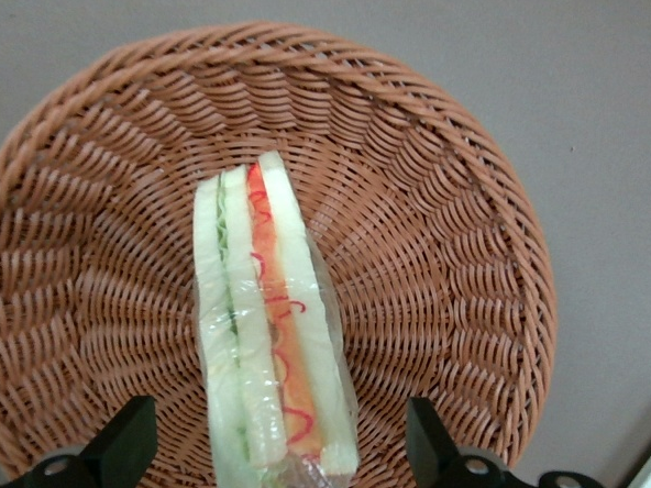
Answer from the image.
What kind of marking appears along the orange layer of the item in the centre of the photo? Thin, curving red lines run along the orange layer.
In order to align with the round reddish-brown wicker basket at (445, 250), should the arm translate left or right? Right, I think.
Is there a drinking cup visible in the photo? No, there is not.
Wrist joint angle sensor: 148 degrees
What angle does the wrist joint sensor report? The wrist joint sensor reports an angle of 148 degrees.
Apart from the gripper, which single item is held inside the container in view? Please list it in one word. Sandwich
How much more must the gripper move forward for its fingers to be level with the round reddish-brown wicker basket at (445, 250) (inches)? 3.3 inches forward.
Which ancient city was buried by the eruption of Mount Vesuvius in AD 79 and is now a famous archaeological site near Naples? The city was Pompeii.
